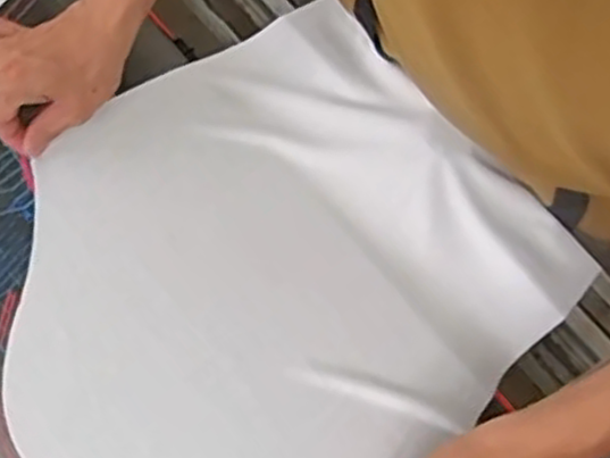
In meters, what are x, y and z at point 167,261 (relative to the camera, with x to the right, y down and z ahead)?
(-0.109, 0.026, 0.626)

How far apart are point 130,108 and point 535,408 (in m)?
0.368

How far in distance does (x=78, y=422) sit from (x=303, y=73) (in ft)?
1.057

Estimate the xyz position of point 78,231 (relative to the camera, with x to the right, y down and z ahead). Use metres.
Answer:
(-0.178, 0.002, 0.611)

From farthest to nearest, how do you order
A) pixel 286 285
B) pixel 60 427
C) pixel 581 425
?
pixel 286 285 > pixel 60 427 > pixel 581 425

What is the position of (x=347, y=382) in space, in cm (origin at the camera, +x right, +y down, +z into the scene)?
(3.0, 11.5, 61.2)

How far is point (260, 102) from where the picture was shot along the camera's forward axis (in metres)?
0.646

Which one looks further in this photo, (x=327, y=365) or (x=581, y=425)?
(x=327, y=365)

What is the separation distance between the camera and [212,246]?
0.636m

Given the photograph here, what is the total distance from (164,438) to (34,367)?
110 mm

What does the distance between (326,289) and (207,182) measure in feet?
0.419

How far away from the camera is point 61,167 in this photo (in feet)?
2.013

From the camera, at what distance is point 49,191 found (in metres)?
0.608

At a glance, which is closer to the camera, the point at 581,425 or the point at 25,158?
the point at 581,425

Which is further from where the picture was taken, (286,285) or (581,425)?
(286,285)

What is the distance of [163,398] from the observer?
1.962 ft

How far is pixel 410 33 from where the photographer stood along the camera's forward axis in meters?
0.484

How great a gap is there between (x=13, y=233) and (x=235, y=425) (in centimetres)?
22.9

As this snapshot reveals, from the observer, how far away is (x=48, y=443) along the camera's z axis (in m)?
0.568

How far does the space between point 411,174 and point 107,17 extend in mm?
253

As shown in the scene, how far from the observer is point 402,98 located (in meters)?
0.622

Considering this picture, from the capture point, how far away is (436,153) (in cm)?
60.4

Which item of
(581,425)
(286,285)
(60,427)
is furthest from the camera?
(286,285)
